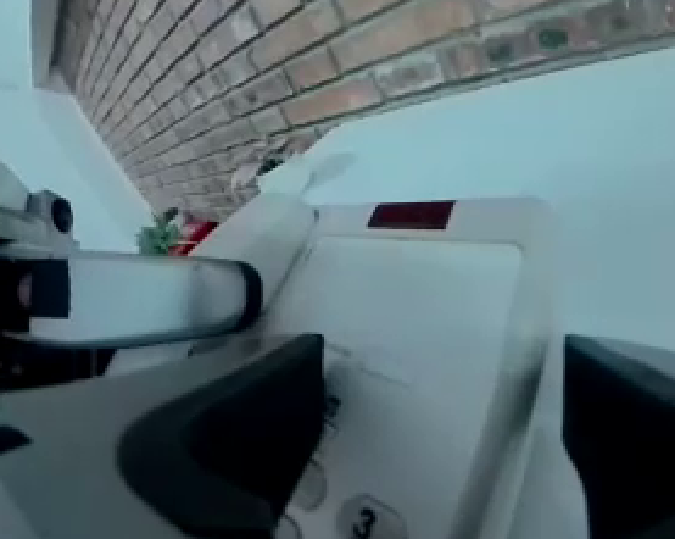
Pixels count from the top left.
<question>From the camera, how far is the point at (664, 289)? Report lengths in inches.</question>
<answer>5 inches</answer>
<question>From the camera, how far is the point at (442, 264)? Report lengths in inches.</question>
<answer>5 inches</answer>
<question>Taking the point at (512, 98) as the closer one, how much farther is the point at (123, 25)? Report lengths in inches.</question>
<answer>19 inches</answer>
